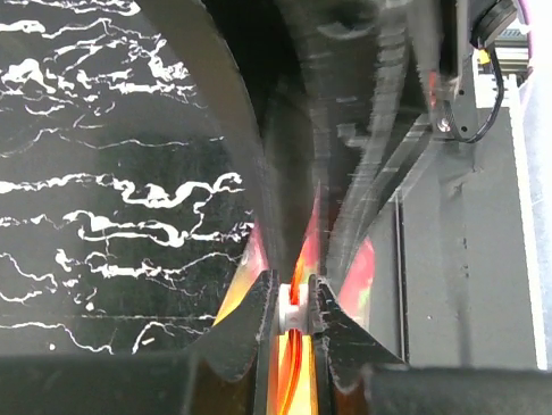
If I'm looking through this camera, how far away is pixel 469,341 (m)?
around 0.393 m
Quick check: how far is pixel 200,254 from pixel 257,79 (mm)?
around 326 mm
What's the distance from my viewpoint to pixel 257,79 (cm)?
around 11.9 cm
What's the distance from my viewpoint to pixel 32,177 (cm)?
around 45.5 cm
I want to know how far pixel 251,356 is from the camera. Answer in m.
around 0.078 m
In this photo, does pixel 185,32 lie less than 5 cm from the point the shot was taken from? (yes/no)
no
